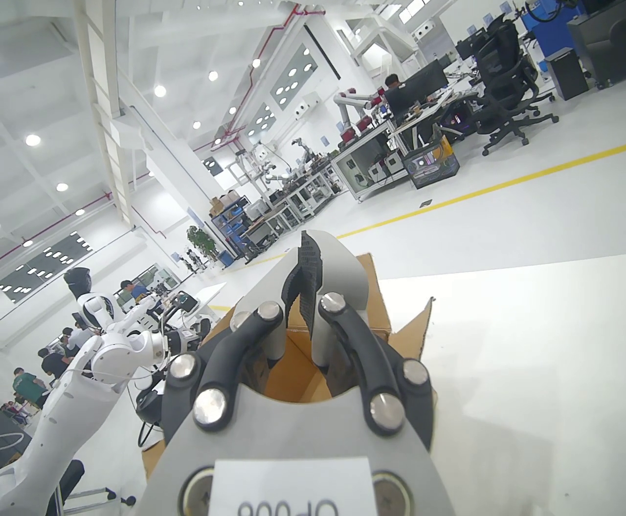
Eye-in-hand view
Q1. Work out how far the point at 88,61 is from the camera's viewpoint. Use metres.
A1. 4.155 m

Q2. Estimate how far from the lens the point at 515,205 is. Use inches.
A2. 60.5 in

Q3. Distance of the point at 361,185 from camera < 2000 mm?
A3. no

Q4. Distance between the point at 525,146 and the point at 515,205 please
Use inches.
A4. 41.1 in

